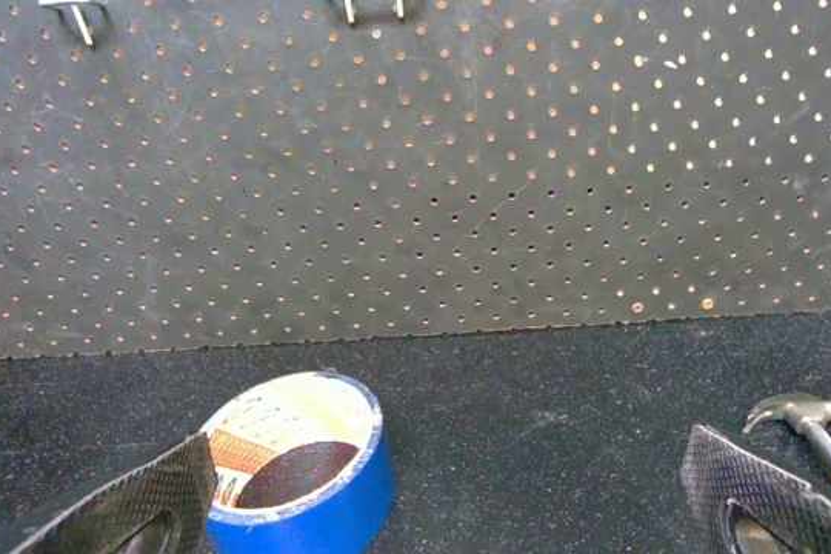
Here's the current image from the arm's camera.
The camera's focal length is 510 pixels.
fingers to the tape roll how far
Give it in metres. Just the number.
0.136
Exercise: find the lateral displacement from the fingertips to the hammer. Give it in metres. Just the number. Positive means left.
-0.185
How far is the pegboard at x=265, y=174 in front of your fingers, counting only the gripper's forward direction in metres? Just the number.
0.245
Quick check: fingertips to the hammer, along the approach axis, how far in metres? Just the number.
0.135
Give me the side offset to the pegboard, measured from the fingertips. Give it in metres. Just the number. Positive means left.
0.124
